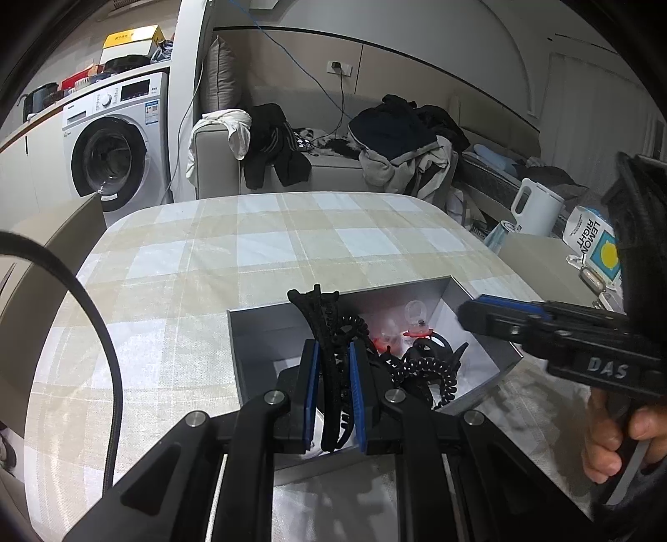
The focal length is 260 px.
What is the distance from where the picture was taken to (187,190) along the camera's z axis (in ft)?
3.409

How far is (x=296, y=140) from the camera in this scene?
44.35 inches

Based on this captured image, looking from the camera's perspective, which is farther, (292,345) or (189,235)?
(189,235)

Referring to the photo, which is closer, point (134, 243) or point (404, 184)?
point (134, 243)

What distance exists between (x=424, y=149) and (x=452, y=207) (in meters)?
0.512

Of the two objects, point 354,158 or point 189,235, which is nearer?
point 189,235

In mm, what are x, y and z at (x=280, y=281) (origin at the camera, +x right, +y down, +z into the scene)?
(-57, -4, 271)

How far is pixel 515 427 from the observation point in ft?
0.516

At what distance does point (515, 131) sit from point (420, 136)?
197.2 cm

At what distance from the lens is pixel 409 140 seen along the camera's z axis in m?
1.093

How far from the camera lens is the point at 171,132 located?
851 millimetres

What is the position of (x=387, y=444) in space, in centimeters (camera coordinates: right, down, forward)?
(1.6, 4.7, 6.4)

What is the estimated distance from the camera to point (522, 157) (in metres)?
2.083

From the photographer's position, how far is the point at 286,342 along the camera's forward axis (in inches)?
7.09

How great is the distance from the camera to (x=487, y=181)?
1.582m

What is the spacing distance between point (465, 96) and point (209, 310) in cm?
246.1
